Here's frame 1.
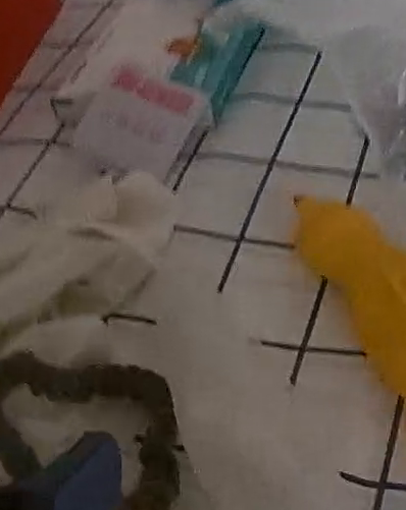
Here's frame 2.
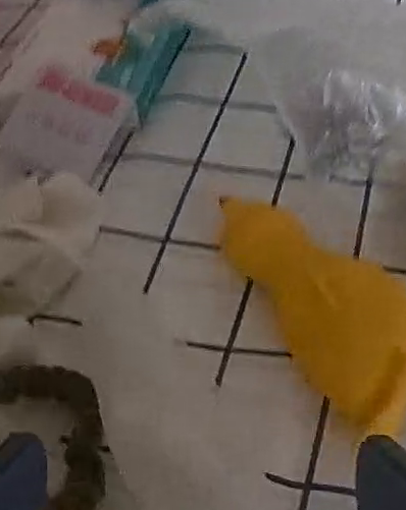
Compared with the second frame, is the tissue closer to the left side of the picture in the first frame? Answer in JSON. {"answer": "no"}
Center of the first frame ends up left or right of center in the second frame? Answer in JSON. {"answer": "left"}
